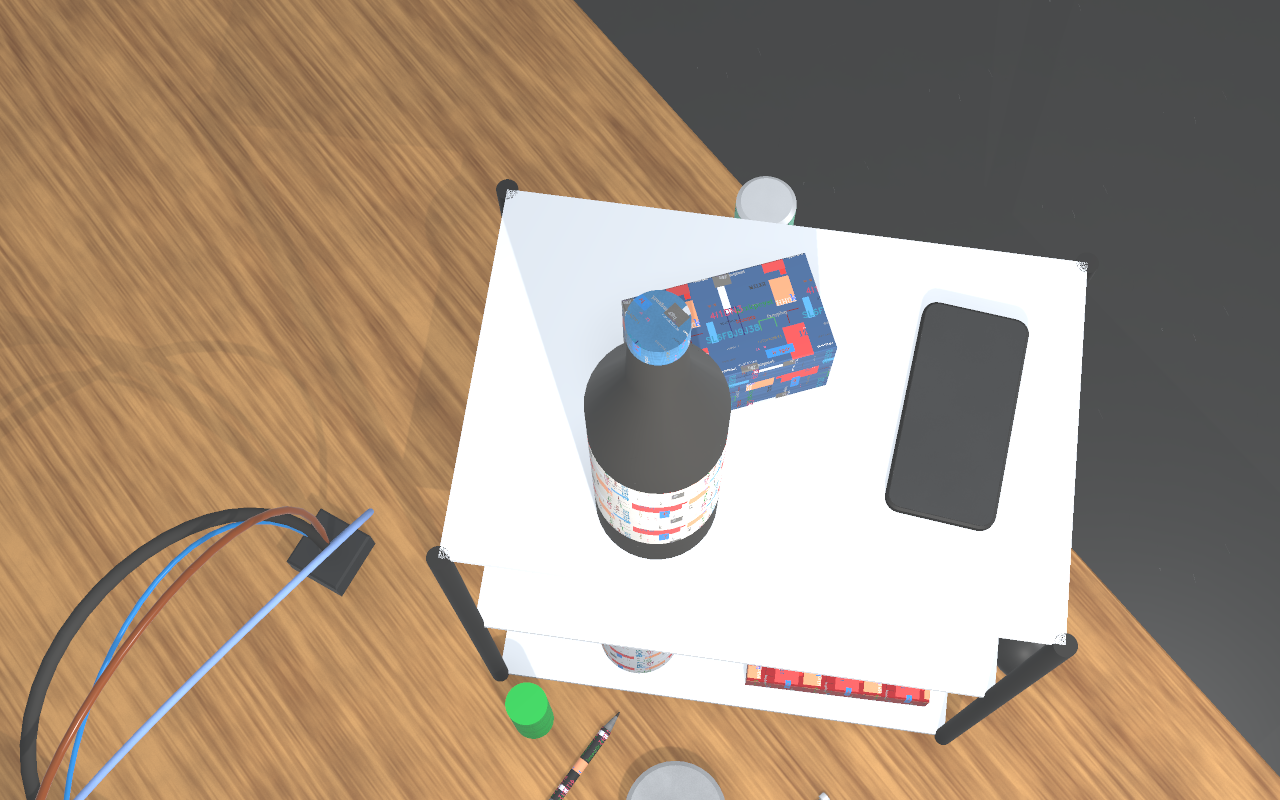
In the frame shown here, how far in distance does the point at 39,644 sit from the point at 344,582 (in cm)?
27.4

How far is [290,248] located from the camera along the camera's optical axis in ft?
5.038

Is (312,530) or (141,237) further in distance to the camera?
(141,237)

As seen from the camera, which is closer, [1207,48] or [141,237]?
[141,237]

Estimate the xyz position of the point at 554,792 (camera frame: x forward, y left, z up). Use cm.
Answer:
(136.2, 7.2, -33.3)

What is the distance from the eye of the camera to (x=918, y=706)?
1.385m

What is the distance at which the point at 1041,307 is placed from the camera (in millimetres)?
1044

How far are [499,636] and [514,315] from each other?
0.454 meters

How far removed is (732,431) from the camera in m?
1.018

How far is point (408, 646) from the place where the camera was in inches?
55.53

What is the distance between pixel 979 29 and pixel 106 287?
1593 millimetres

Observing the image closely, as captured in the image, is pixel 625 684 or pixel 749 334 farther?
pixel 625 684

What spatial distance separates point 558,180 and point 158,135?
39.6 cm

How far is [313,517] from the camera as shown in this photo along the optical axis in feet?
4.372

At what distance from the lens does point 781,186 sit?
140.5 centimetres

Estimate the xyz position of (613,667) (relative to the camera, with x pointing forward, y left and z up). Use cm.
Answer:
(139.8, 2.3, -23.3)

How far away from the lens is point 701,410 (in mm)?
796
